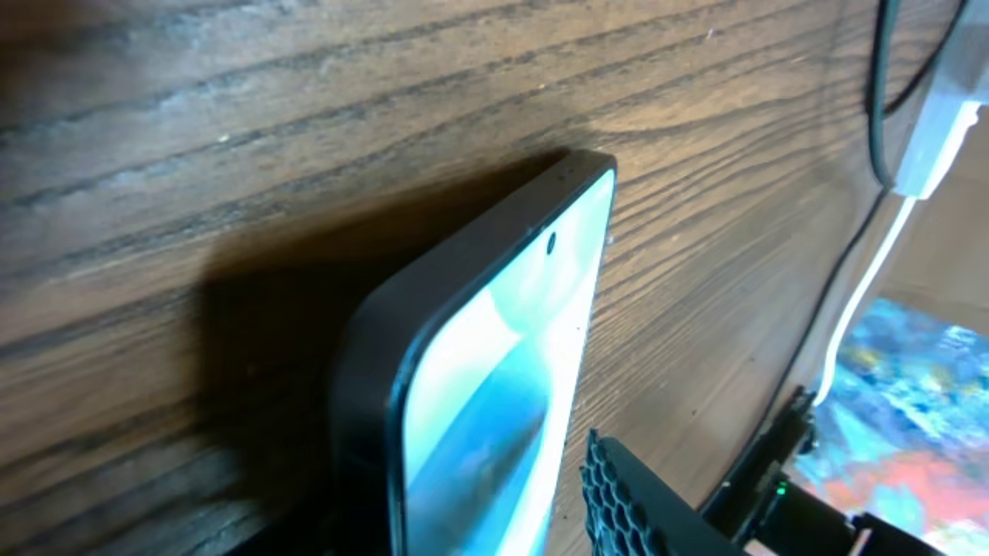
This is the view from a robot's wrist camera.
Relative to the jaws, the side-to-side position of the phone is 4 millimeters left.
The phone has a depth from the camera of 58 millimeters.
The gripper's vertical error to the phone, expressed in its own frame, is 35 millimeters up.
